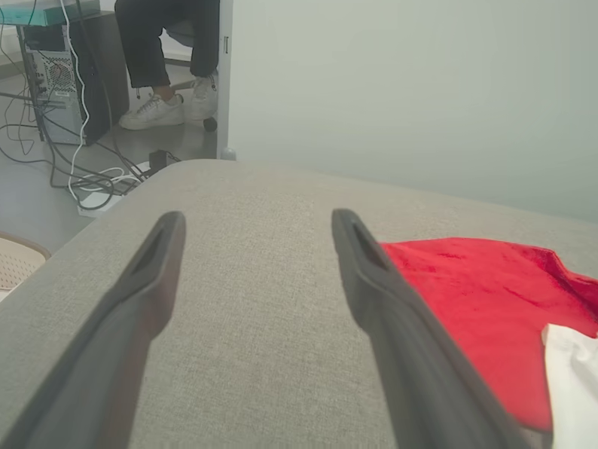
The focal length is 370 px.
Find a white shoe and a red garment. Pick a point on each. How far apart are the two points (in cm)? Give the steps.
White shoe: at (157, 114), depth: about 177.2 cm
Red garment: at (498, 288), depth: about 31.7 cm
Offset in the image plane: about 85.5 cm
Depth offset = 177.2 - 31.7 = 145.5 cm
Total distance = sqrt(offset in the image plane^2 + depth offset^2) = sqrt(85.5^2 + 145.5^2) = 168.8 cm
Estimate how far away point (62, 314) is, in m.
0.308
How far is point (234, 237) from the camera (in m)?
0.399
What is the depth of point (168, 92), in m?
1.746
